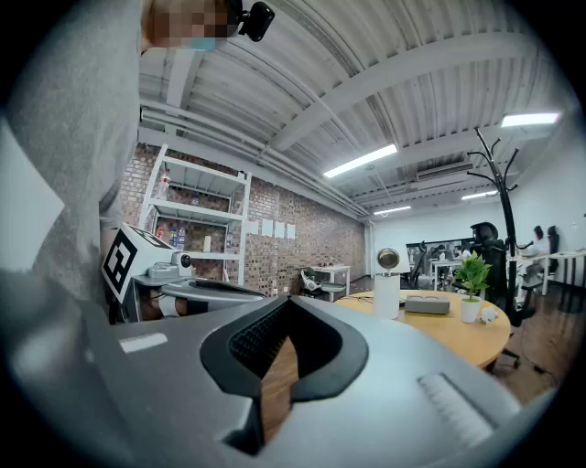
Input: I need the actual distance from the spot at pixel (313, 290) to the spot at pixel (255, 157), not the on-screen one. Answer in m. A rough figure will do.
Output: 2.5 m
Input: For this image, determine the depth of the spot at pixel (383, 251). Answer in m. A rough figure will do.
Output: 0.7 m
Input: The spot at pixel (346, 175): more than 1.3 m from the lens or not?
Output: Yes
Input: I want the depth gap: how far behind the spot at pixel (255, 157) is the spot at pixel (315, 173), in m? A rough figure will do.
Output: 1.1 m
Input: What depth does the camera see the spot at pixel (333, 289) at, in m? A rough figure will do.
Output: 2.2 m
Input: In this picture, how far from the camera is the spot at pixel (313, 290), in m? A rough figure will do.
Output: 2.3 m
